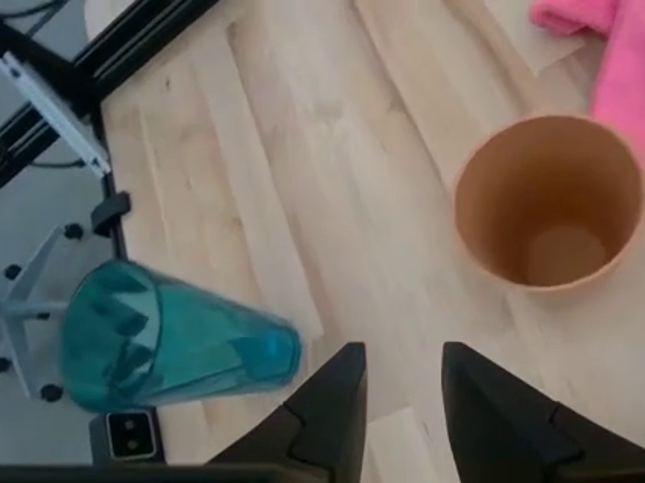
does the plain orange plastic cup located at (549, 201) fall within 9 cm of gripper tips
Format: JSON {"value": false}
